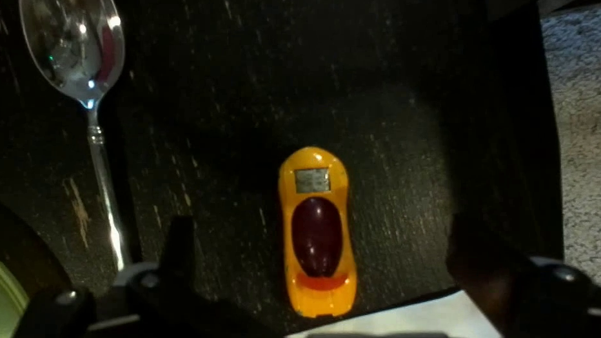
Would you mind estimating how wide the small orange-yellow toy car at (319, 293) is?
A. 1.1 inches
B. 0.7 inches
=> A. 1.1 inches
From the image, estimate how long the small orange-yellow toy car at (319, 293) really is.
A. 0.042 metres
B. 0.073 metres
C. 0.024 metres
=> B. 0.073 metres
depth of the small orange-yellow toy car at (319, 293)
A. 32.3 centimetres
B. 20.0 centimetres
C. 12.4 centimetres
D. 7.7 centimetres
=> B. 20.0 centimetres
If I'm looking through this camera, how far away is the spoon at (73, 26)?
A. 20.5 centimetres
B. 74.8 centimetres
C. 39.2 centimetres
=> A. 20.5 centimetres
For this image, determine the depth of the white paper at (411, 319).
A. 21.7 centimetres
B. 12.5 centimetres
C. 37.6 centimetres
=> A. 21.7 centimetres
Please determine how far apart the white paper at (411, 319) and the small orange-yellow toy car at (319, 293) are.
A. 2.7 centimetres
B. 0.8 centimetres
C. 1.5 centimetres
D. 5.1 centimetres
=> D. 5.1 centimetres
